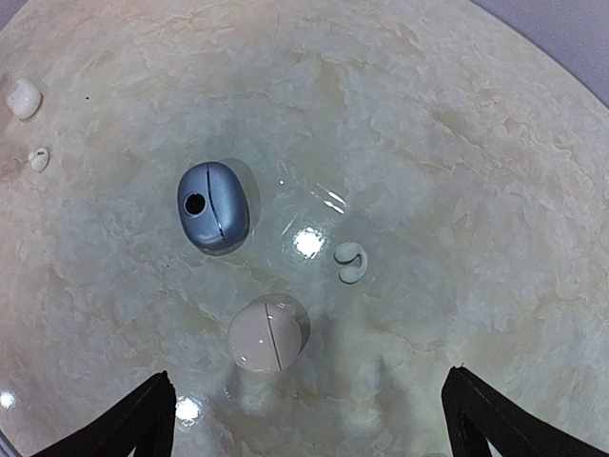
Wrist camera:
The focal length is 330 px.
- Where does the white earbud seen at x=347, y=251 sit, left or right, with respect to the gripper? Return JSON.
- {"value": "right"}
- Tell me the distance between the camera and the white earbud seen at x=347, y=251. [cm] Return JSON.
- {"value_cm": 22.3}
